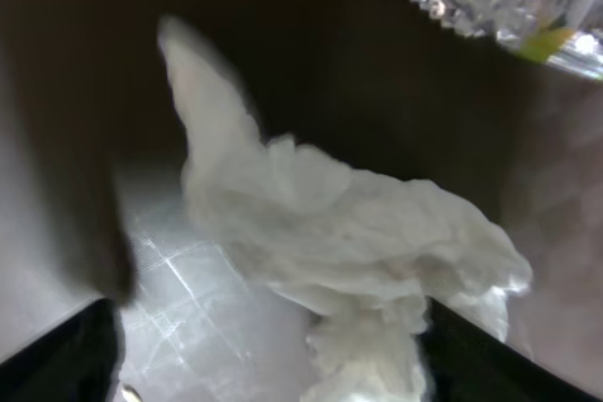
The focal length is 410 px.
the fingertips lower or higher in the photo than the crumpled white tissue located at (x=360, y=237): lower
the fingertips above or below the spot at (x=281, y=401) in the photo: above
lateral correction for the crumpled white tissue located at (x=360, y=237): right
